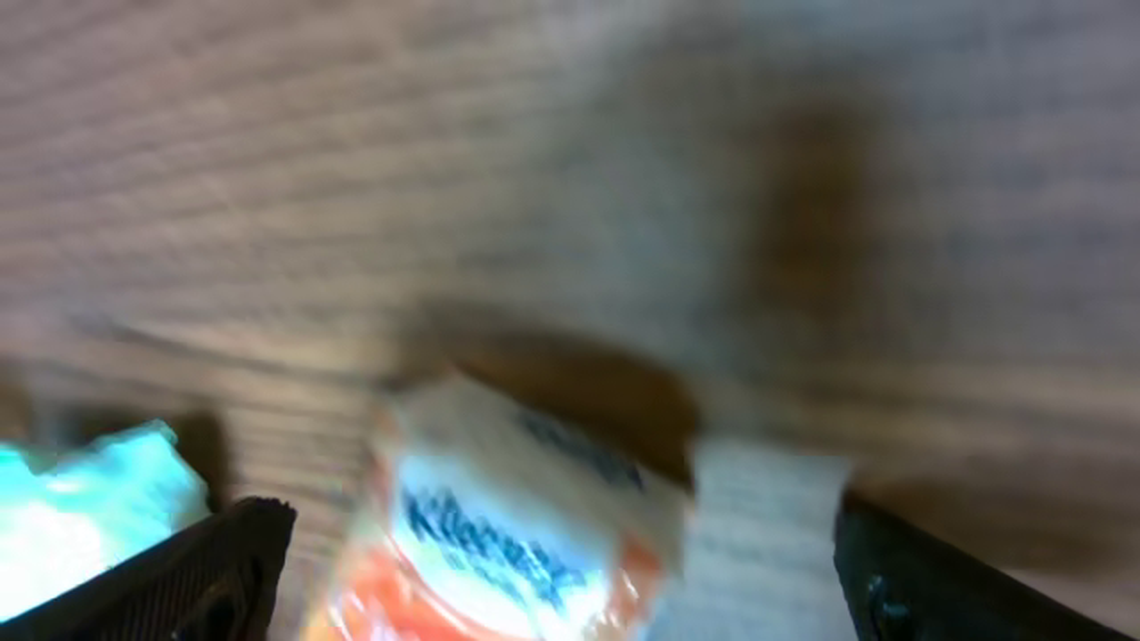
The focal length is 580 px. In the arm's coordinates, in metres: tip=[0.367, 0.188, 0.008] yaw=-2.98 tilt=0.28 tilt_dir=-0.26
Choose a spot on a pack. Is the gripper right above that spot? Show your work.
Pack: pixel (519, 536)
Where the gripper would land: (563, 529)
Offset right in the image ~ -0.004 m
Offset up in the image ~ 0.007 m
Image right, in the arm's axes = (cos(yaw), sin(yaw)) = (cos(-2.98), sin(-2.98)) = (-0.987, -0.161)
Image up, in the arm's axes = (-sin(yaw), cos(yaw)) = (0.161, -0.987)
Move = offset right * image right + offset up * image up = -0.004 * (-0.987, -0.161) + 0.007 * (0.161, -0.987) = (0.005, -0.006) m
Target = tip + move = (0.367, 0.188) + (0.005, -0.006) = (0.372, 0.182) m
Distance to move = sqrt(0.005**2 + (-0.006)**2) = 0.008 m
Lined up (within 0.02 m)? 0.008 < 0.02, so yes
